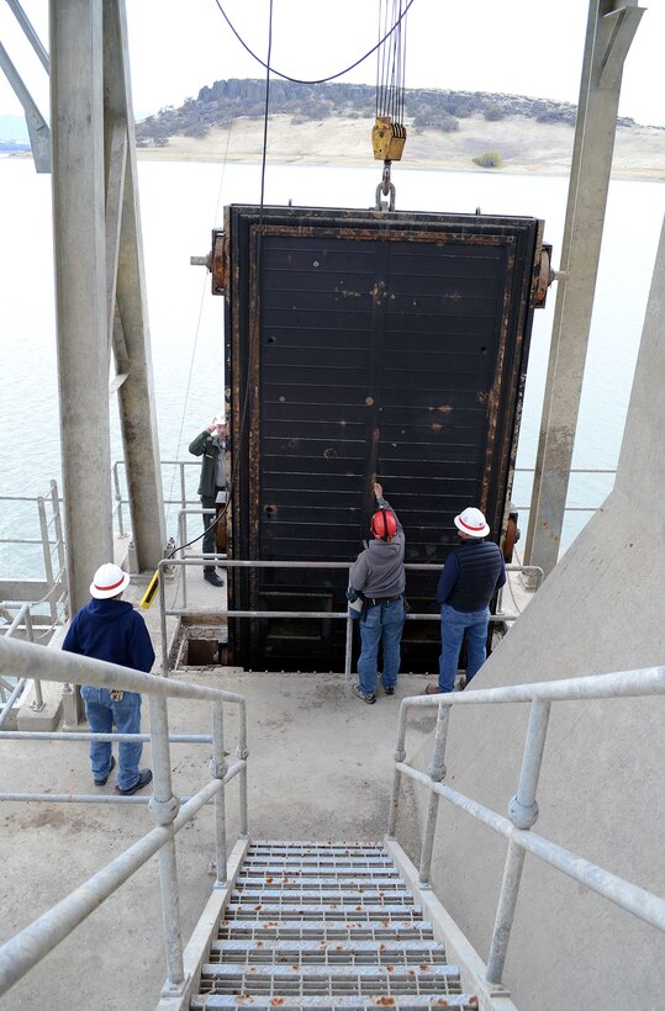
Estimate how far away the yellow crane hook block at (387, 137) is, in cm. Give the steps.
Opposite edges: (388, 117), (388, 162)
Physical size: about 31.5 cm
Size in the image = 162 - 117 = 45 px
Focal length: about 800 px
Distance = focal length * physical size / size in the image = 800 * 31.5 / 45 = 560.0 cm
